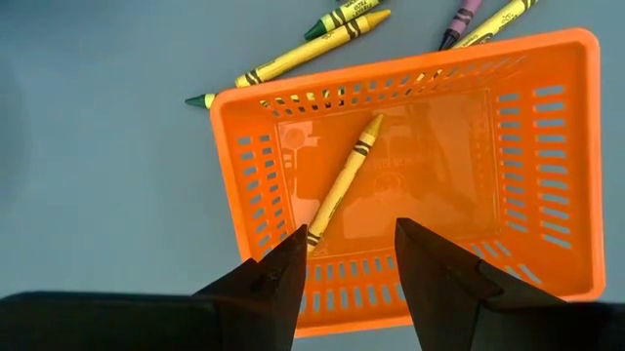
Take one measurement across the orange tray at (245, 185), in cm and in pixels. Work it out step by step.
True size ≈ 14.5 cm
Edges: (231, 212), (600, 162)
Apparent size = √((600 − 231)² + (212 − 162)²) = 372 px
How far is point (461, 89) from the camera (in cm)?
16.9
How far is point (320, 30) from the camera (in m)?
0.17
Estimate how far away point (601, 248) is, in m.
0.12
